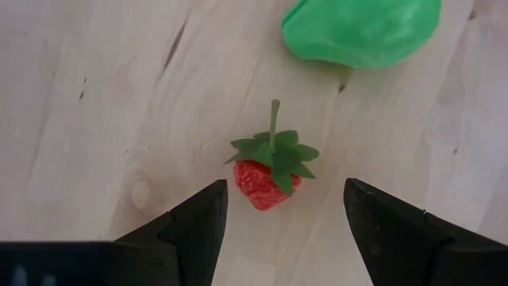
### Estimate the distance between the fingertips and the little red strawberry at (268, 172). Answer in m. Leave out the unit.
0.009

